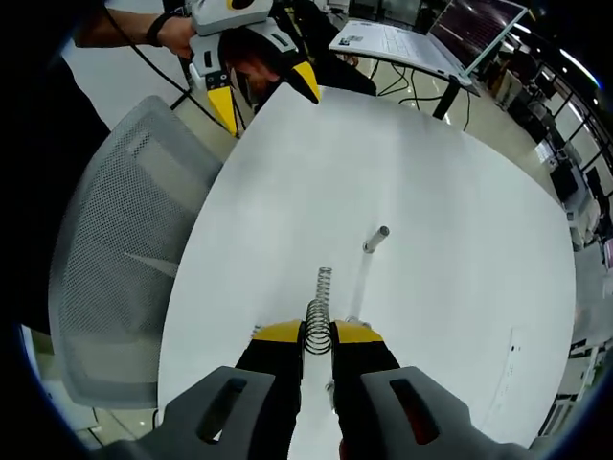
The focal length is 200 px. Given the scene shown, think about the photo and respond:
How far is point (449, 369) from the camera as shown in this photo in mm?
189

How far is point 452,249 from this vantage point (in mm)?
250

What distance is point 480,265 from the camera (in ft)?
0.793

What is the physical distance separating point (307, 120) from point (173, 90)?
2187mm

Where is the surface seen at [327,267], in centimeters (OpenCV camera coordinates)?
(1.6, 4.0, 23.7)

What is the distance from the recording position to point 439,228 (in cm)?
26.1

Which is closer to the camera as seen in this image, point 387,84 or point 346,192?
point 346,192

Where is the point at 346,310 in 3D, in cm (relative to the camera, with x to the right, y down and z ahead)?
(3.7, 8.8, 22.1)

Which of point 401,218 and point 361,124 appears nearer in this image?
point 401,218

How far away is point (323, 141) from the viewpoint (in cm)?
30.8

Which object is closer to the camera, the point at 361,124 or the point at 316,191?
the point at 316,191

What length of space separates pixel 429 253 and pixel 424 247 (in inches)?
0.43

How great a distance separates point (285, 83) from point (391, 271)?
17.92 inches

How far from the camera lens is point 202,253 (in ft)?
0.782

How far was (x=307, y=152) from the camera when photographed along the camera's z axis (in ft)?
0.976

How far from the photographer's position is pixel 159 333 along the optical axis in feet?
0.840

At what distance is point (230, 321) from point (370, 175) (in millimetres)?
275

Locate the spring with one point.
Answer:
(320, 298)
